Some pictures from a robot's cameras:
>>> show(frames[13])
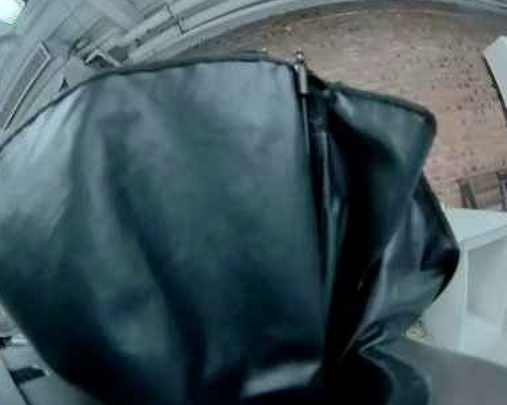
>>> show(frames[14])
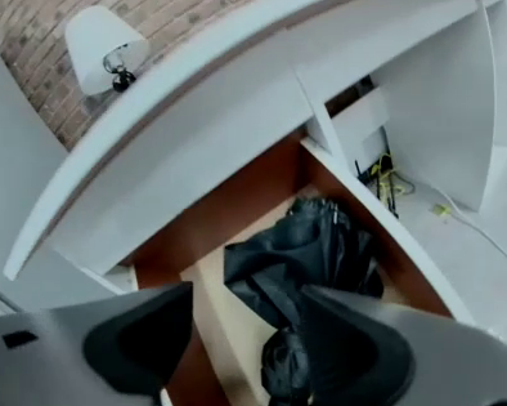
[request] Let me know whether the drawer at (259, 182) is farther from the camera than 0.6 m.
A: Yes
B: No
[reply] B: No
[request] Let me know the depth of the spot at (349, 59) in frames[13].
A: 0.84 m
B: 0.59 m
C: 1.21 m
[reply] C: 1.21 m
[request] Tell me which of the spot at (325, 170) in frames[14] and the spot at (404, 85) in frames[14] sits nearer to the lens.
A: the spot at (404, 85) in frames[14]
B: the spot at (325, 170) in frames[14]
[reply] B: the spot at (325, 170) in frames[14]
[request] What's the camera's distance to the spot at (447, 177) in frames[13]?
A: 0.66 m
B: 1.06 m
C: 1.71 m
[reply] B: 1.06 m
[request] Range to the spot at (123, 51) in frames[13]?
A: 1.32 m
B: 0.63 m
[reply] A: 1.32 m
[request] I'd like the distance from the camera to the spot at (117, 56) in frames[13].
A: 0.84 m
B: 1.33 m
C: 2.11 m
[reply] B: 1.33 m
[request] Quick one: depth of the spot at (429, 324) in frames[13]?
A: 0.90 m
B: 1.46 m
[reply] A: 0.90 m
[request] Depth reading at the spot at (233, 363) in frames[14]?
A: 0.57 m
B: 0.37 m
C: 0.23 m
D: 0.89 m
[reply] C: 0.23 m
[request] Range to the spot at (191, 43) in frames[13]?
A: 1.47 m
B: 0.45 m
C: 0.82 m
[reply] A: 1.47 m
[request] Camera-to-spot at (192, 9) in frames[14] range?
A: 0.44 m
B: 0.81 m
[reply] A: 0.44 m
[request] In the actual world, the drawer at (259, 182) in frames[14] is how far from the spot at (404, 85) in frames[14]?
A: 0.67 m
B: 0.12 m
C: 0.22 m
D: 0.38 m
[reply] A: 0.67 m
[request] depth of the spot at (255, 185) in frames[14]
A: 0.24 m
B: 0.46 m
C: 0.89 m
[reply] A: 0.24 m
